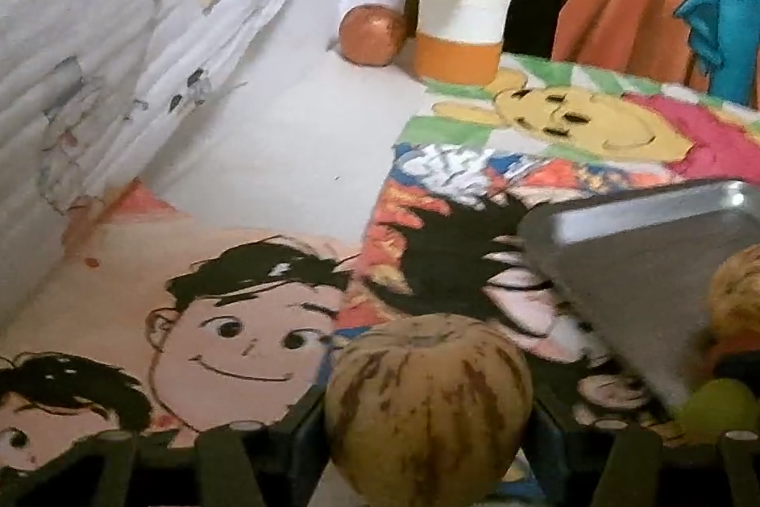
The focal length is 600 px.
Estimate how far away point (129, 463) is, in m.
0.083
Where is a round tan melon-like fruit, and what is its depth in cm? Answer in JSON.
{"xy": [429, 416], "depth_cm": 11.8}
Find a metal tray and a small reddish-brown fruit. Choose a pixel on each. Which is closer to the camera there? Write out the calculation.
Metal tray: at (624, 260), depth ≈ 30.5 cm
Small reddish-brown fruit: at (373, 35), depth ≈ 52.2 cm
Compare the depths: 30.5 < 52.2
Closer: metal tray
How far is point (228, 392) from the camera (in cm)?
20.4
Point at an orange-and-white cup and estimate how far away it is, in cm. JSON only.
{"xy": [463, 35], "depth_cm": 48.7}
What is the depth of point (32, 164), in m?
0.182
